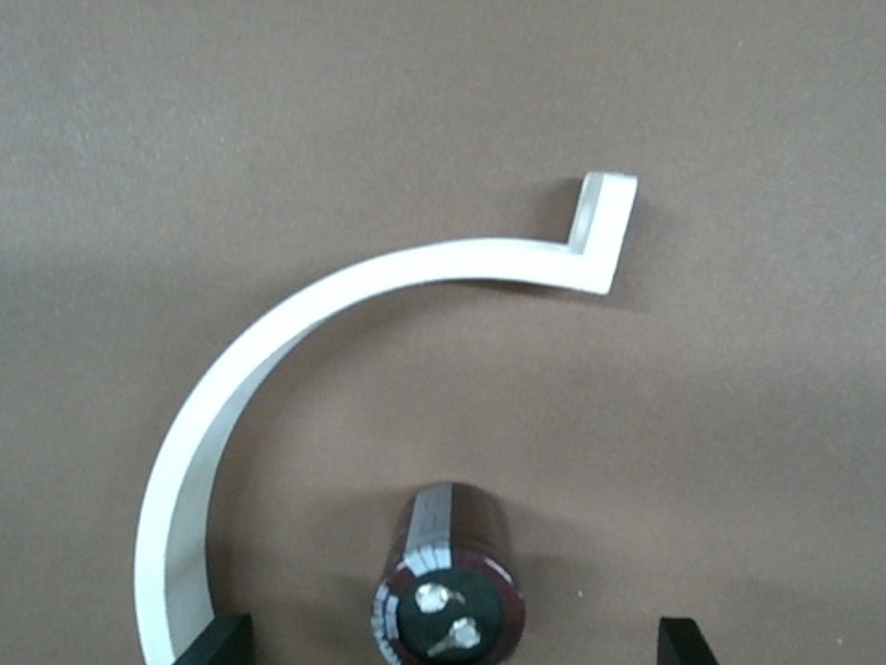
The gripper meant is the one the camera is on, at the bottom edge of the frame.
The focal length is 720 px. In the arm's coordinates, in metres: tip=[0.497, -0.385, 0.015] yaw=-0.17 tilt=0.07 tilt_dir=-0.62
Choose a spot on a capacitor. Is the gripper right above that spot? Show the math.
Capacitor: at (447, 604)
Spot straight below the gripper: (456, 620)
Offset right in the image ≈ -0.001 m
Offset up in the image ≈ 0.026 m
Image right, in the arm's axes = (cos(yaw), sin(yaw)) = (cos(-0.17), sin(-0.17)) = (0.986, -0.169)
Image up, in the arm's axes = (-sin(yaw), cos(yaw)) = (0.169, 0.986)
Move = offset right × image right + offset up × image up = -0.001 × (0.986, -0.169) + 0.026 × (0.169, 0.986) = (0.003, 0.026) m
New position = tip + move = (0.497, -0.385) + (0.003, 0.026) = (0.500, -0.359) m
Length of the move = √(0.003² + 0.026²) = 0.026 m
Lined up (within 0.02 m)? 0.026 ≥ 0.02, so no
